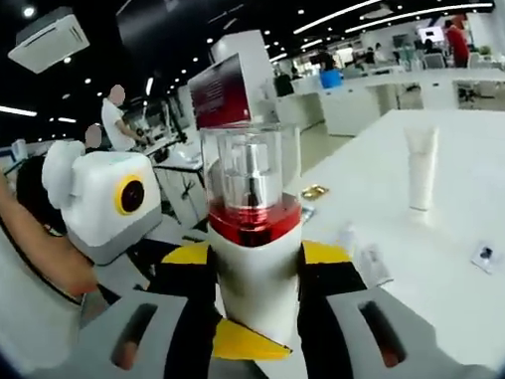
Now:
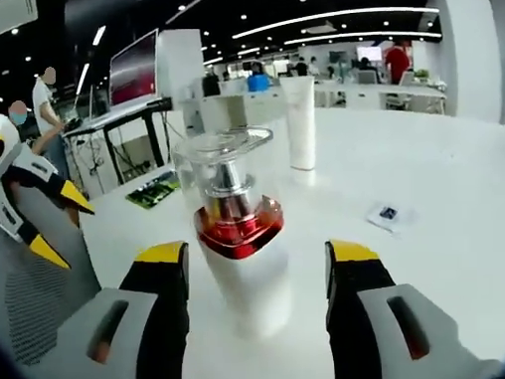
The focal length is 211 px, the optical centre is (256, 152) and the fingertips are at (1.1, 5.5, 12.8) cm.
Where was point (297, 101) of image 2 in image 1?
[423, 150]
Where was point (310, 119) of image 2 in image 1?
[432, 163]
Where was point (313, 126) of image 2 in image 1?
[433, 168]
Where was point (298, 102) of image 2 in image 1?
[424, 151]
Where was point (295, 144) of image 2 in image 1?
[416, 185]
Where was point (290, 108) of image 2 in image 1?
[416, 156]
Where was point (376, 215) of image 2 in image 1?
[478, 256]
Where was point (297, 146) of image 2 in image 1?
[418, 187]
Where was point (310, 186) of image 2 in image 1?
[425, 226]
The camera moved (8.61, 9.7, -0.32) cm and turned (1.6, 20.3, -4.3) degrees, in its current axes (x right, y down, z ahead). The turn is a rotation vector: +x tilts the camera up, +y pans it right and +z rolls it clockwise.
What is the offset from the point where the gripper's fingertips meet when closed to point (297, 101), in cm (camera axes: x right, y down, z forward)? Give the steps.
Match in image 1: (423, 150)
Lens distortion: large, but it has little effect on this depth
Corrected for the turn = (423, 150) rotated by (-1.6, -20.3, 4.3) degrees = (324, 164)
Disparity in y = 164 - 101 = 63 px
Pixels from centre = 164 - 152 = 12 px
Depth = (focal length * move down - pixels from centre * move ahead) / disparity = (211 * 9.7 - 12 * (-0.32)) / 63 = (2046.7 - (-3.84)) / 63 = 2050.54 / 63 = 32.5 cm
Right of the camera: about 6.6 cm
Down from the camera: about -8.1 cm
Offset = (right, down, depth) - fingertips = (6.6, -8.1, 32.5) - (1.1, 5.5, 12.8) = (5.5, -13.6, 19.7) cm
Between the fingers? no
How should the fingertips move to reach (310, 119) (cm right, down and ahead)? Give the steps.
Match in image 1: (432, 163)
Lens distortion: too large to triangulate
Depth: about 32.3 cm
Right of the camera: about 8.6 cm
Down from the camera: about -5.2 cm
Offset = (right, down, depth) - fingertips = (8.6, -5.2, 32.3) - (1.1, 5.5, 12.8) = (7.5, -10.7, 19.5) cm
Between the fingers? no
